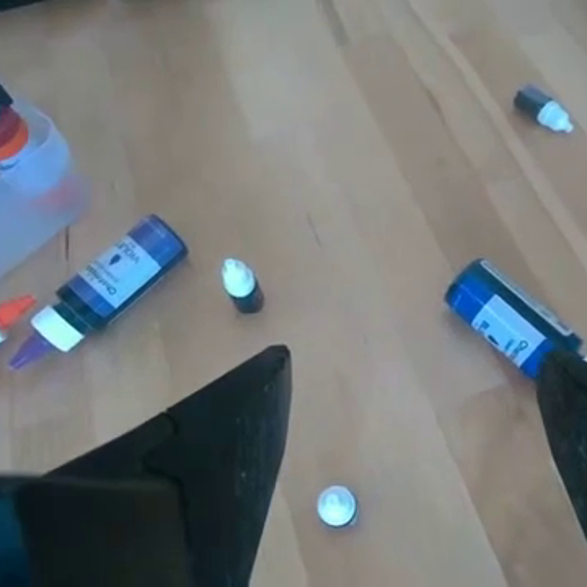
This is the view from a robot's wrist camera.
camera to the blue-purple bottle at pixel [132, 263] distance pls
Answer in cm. I'd estimate 32.1 centimetres.
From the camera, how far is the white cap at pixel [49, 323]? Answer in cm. The depth is 30.7 centimetres.
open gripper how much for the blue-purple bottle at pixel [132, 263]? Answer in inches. That'd be about 1.3 inches.
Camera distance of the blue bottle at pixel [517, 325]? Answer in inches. Roughly 11.5 inches.
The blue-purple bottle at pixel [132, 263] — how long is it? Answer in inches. Roughly 4.8 inches.
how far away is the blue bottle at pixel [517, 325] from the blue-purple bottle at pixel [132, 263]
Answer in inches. Approximately 9.0 inches.
